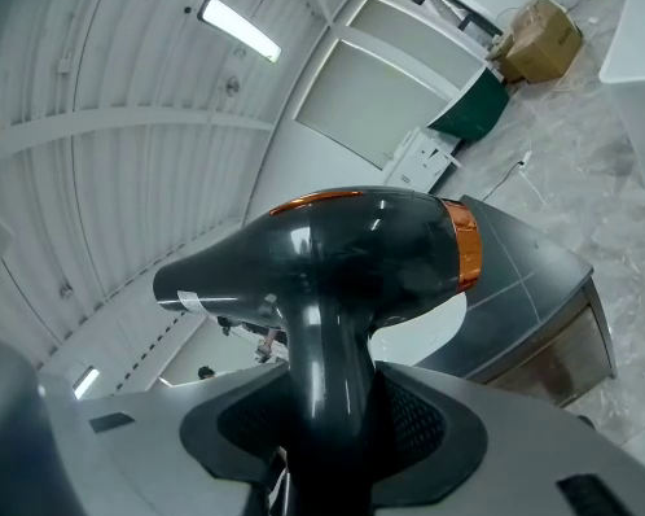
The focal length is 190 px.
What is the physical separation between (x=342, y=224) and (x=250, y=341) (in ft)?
16.047

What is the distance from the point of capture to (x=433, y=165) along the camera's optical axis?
88.95 inches

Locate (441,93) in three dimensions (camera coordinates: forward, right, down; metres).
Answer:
(2.165, 1.723, -2.513)

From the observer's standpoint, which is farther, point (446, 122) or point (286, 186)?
point (286, 186)

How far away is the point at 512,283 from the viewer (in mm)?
253

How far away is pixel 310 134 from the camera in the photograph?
299.3 cm

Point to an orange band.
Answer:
(470, 250)

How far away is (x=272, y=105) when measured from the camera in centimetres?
263.6

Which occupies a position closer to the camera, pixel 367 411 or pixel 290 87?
pixel 367 411

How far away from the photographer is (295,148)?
3.143 m

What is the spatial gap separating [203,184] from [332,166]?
199.1cm

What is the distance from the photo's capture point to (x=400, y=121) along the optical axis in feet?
8.406

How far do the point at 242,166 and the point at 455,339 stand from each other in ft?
11.754

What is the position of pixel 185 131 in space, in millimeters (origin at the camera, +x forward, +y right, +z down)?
(1641, -1429, -1303)

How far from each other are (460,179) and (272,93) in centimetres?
295.4

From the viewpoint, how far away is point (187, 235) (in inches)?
104.17

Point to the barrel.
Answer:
(343,257)

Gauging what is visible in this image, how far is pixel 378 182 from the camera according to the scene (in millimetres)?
3067

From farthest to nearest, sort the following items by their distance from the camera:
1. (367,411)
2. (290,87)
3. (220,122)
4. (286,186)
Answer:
(286,186), (290,87), (220,122), (367,411)
